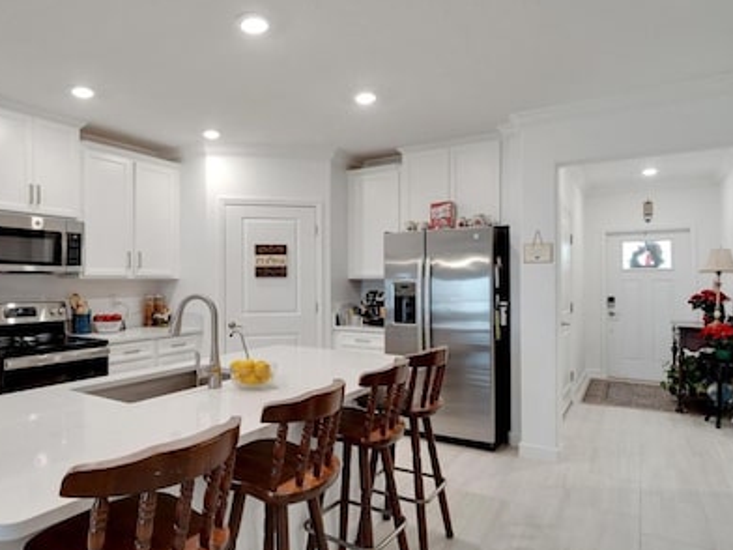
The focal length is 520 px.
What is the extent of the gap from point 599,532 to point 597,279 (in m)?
4.85

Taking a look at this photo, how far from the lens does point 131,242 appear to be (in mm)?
4064

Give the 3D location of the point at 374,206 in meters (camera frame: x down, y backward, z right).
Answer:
(-0.64, -4.95, 0.05)

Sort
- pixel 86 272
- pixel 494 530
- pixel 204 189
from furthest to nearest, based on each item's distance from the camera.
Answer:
pixel 204 189 → pixel 86 272 → pixel 494 530

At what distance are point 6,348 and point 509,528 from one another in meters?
3.09

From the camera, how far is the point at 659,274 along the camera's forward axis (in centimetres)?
690

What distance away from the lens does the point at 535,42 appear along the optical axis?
276 cm

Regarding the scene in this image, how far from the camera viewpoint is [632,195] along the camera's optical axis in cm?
699

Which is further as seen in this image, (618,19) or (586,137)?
(586,137)

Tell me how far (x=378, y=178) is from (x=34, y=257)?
3.01 metres

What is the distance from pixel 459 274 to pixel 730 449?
2.44m

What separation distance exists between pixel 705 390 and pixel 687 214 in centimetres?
242

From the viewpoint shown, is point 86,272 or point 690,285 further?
point 690,285

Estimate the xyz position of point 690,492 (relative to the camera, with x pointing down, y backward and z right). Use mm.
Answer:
(1351, -3439, 1972)

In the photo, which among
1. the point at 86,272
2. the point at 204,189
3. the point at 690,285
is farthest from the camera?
the point at 690,285

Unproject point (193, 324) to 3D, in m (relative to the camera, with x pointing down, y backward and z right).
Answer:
(0.45, -4.46, -1.57)

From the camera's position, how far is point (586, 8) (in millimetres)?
2459

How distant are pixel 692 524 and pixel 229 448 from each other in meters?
2.94

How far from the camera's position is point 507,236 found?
4271 millimetres

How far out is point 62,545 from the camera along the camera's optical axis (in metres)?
1.06

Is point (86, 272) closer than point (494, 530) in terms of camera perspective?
No

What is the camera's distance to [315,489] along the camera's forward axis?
1.56 m

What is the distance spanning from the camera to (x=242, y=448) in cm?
179
